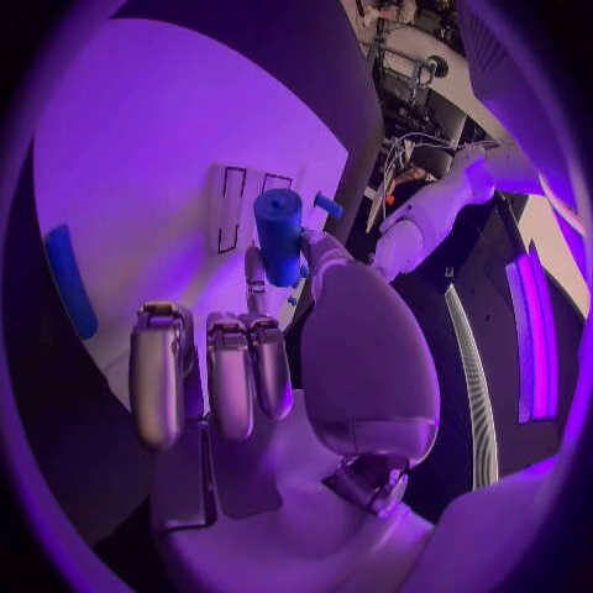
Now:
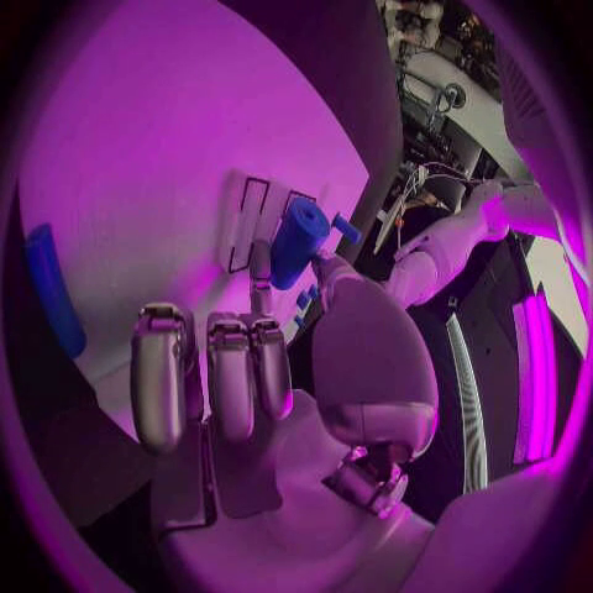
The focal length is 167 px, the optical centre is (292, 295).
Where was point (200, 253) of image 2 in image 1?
[191, 240]
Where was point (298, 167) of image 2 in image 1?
[273, 153]
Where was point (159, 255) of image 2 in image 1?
[156, 244]
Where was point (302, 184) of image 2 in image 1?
[278, 168]
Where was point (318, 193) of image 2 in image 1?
[295, 174]
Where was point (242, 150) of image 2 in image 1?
[220, 144]
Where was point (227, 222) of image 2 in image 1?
[213, 209]
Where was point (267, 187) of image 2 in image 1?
[245, 173]
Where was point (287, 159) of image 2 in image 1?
[262, 147]
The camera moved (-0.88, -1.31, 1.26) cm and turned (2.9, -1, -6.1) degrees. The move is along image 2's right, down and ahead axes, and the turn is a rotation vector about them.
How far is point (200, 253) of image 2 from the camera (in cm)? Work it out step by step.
In image 1: (191, 240)
Lens distortion: too large to triangulate
Estimated depth ≈ 9.9 cm
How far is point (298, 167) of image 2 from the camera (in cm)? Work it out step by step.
In image 1: (273, 153)
Lens distortion: too large to triangulate
Estimated depth ≈ 12.5 cm
